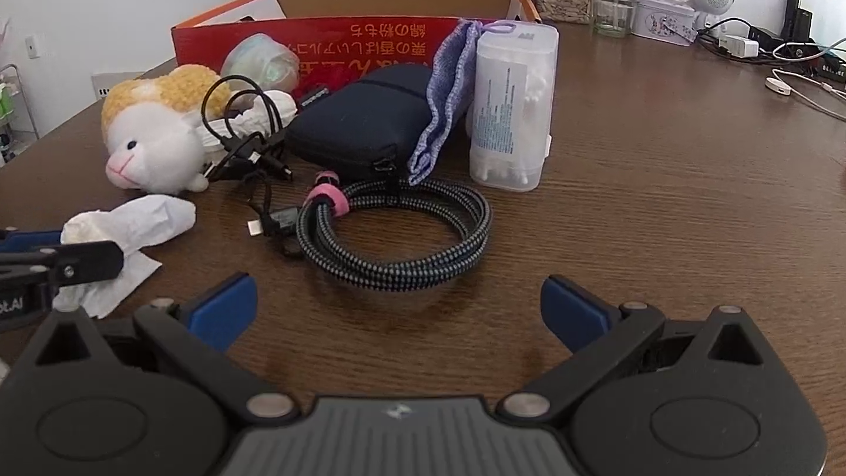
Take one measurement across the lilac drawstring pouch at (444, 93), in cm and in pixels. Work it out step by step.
Physical span ≈ 2.4 cm
Opposite edges: (428, 84), (467, 107)
Apparent span = sqrt((467 - 428)^2 + (107 - 84)^2) = 45 px
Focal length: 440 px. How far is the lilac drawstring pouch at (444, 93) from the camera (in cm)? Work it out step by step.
Depth = focal length * physical span / apparent span = 440 * 2.4 / 45 = 23.5 cm
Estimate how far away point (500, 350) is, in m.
0.154
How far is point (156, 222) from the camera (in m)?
0.198
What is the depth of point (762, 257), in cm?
17.9
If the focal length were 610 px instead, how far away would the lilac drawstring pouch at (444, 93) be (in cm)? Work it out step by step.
Depth = focal length * physical span / apparent span = 610 * 2.4 / 45 = 32.5 cm
